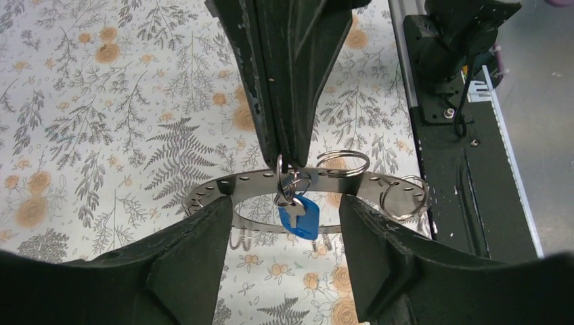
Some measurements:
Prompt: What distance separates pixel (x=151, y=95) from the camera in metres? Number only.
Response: 0.440

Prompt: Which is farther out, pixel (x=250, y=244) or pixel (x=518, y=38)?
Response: pixel (x=518, y=38)

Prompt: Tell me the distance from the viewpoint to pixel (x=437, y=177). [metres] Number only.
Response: 0.391

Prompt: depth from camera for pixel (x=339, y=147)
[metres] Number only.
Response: 0.408

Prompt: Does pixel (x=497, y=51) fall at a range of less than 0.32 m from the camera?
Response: No.

